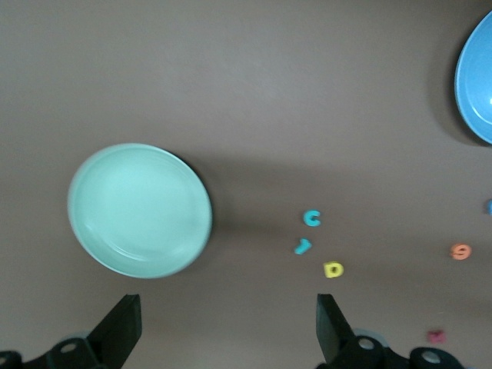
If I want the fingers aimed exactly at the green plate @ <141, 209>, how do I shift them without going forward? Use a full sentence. The end effector points straight at the green plate @ <141, 209> after shifting 14.9 cm left and 0.6 cm up.
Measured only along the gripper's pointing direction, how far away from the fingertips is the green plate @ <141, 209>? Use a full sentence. The approach-axis offset between the TCP and the green plate @ <141, 209> is 27.7 cm.
